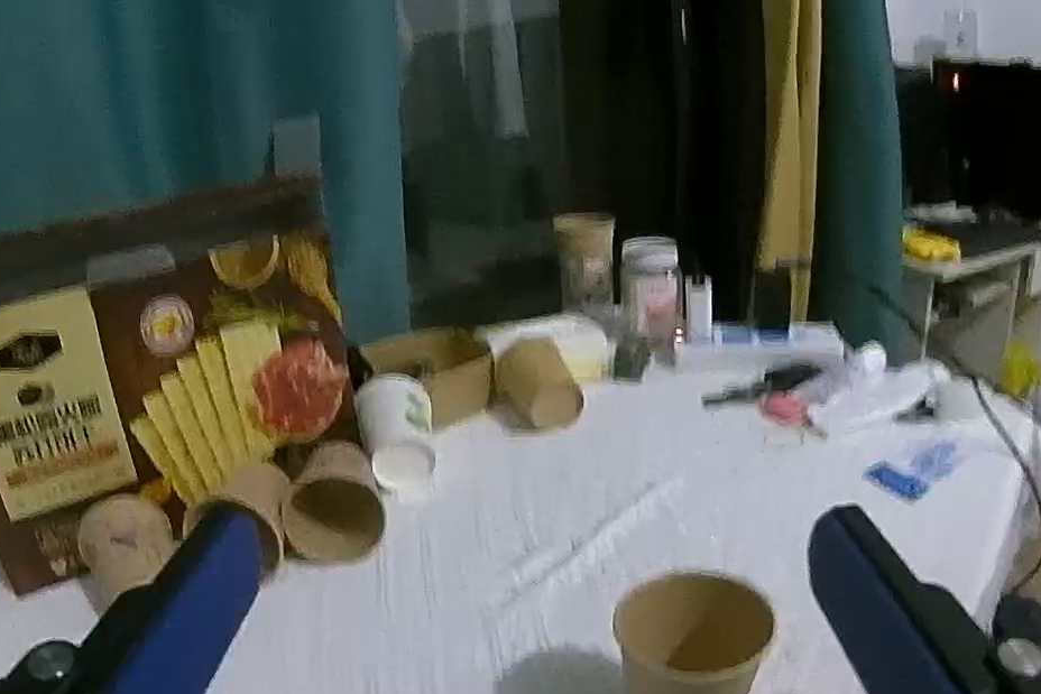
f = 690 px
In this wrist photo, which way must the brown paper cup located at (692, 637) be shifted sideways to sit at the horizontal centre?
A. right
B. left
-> B. left
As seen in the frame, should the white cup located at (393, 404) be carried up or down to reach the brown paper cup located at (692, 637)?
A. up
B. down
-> B. down
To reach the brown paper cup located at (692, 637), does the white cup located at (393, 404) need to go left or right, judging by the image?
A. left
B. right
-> B. right
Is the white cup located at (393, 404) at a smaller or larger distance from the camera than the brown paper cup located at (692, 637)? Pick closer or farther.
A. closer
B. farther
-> B. farther
